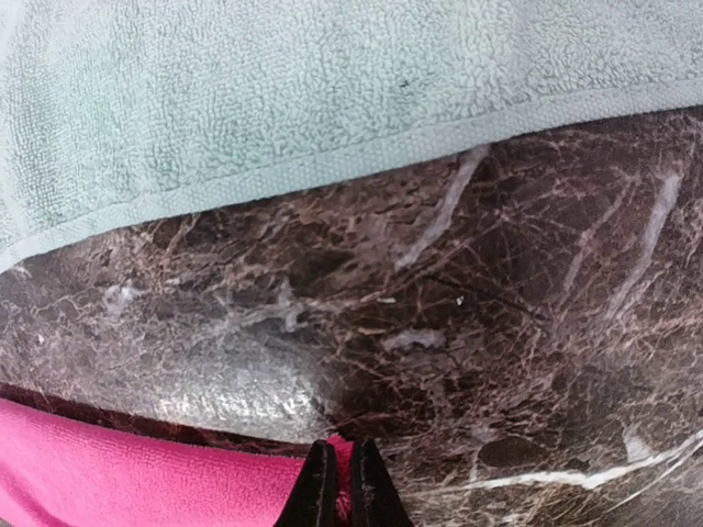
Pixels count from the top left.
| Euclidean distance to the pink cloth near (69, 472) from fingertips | 12 cm. |
